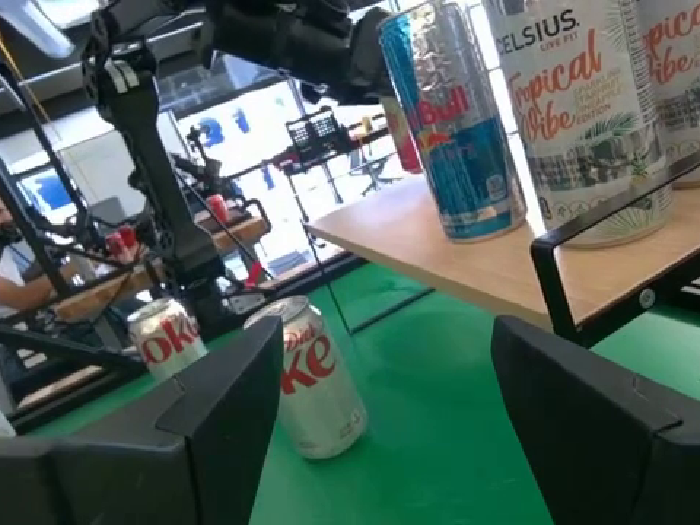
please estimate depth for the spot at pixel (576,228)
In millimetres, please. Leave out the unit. 172
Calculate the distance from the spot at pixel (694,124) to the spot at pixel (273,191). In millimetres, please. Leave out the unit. 3043
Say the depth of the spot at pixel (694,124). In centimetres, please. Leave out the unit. 22.2
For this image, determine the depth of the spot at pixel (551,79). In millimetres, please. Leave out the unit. 198
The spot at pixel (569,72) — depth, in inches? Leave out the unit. 7.6
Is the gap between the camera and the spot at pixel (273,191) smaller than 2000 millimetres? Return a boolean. False
